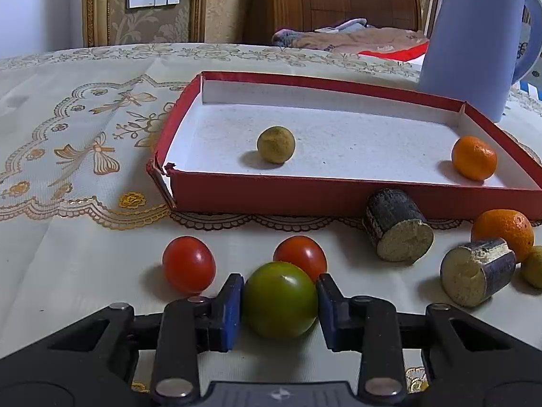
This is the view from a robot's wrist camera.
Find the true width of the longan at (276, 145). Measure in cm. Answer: 2.9
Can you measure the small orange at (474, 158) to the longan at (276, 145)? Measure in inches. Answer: 6.8
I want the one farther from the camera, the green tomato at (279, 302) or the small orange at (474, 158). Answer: small orange
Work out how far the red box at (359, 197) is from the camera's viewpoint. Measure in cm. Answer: 21.0
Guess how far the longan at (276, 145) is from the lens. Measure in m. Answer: 0.259
